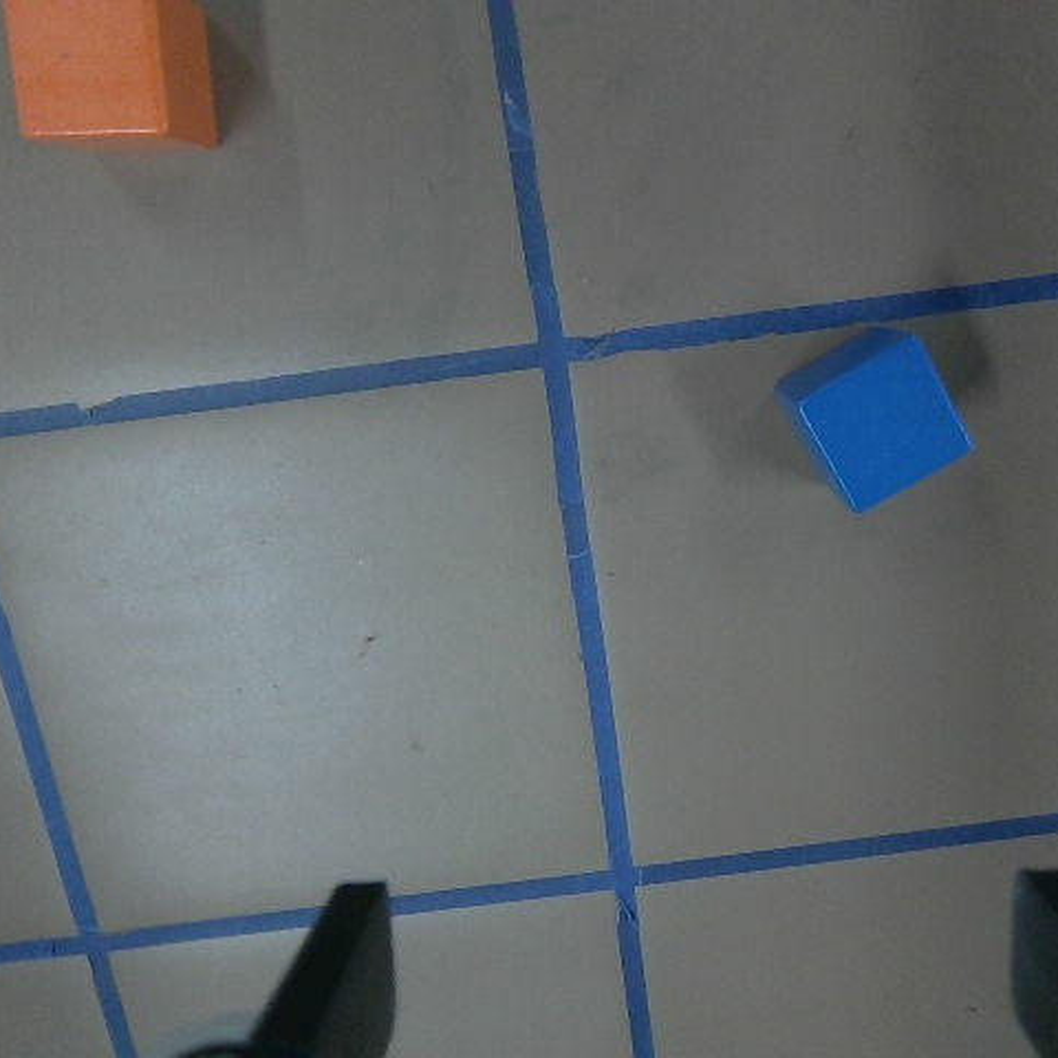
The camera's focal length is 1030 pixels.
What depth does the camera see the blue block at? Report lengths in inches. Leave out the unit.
14.4

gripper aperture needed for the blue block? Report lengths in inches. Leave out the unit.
2.0

